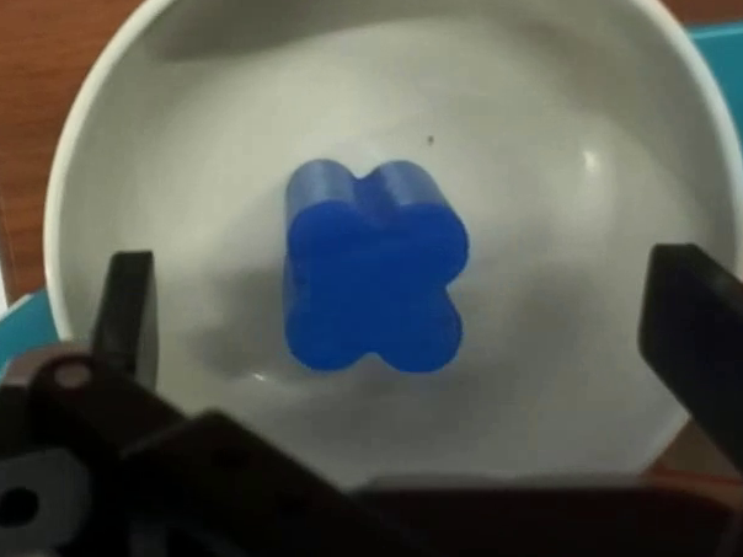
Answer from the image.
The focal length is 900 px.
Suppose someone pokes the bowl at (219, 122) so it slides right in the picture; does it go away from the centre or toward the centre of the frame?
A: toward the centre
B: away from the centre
A
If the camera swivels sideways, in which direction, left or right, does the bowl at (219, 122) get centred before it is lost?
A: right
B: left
B
